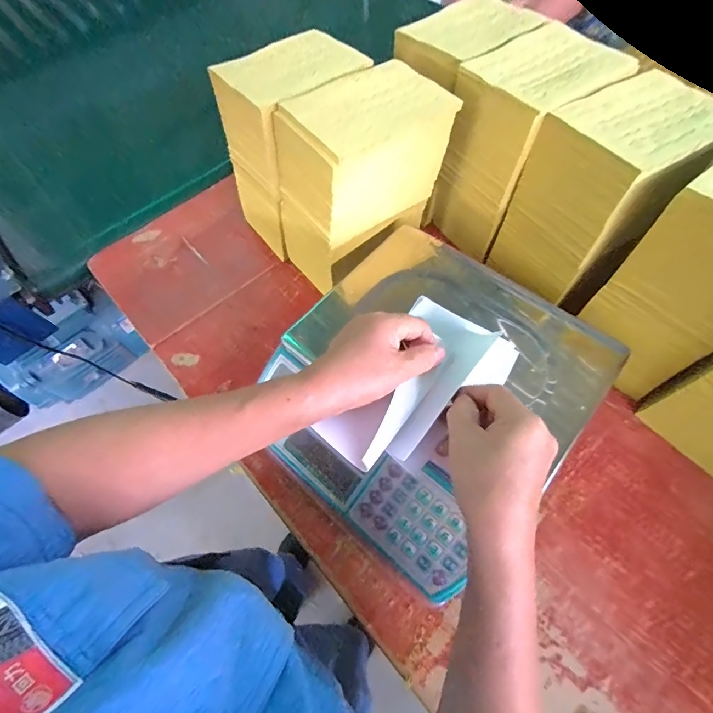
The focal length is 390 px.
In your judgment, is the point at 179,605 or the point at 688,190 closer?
the point at 179,605

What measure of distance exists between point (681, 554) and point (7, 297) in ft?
3.075

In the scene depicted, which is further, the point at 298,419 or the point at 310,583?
the point at 310,583

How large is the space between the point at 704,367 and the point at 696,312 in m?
0.057

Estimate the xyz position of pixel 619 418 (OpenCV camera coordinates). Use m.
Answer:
(0.318, 0.075, 0.470)

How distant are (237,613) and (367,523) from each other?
0.557 ft

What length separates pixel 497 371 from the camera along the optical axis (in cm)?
39.8

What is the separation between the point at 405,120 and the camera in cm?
41.2

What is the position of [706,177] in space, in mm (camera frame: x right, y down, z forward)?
(300, -153, 332)

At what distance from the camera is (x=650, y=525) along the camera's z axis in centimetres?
41.5

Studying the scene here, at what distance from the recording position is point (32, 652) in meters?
0.165

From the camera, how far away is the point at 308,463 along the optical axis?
42.2 cm

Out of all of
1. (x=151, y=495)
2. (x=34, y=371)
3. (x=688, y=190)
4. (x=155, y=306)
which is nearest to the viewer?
(x=151, y=495)

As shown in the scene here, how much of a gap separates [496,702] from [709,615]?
0.950 feet

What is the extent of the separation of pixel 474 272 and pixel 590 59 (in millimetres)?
266

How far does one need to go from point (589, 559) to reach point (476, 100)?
0.516 meters

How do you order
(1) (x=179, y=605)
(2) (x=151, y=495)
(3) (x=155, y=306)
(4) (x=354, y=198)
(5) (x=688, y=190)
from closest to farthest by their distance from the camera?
(1) (x=179, y=605), (2) (x=151, y=495), (5) (x=688, y=190), (4) (x=354, y=198), (3) (x=155, y=306)

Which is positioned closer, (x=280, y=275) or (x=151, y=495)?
(x=151, y=495)

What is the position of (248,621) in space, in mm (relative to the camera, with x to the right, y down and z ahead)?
(-69, 167, 245)

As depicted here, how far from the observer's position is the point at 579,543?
0.411m

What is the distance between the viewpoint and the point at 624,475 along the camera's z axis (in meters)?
0.439

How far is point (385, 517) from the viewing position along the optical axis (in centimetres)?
38.5

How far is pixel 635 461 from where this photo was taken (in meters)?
0.445
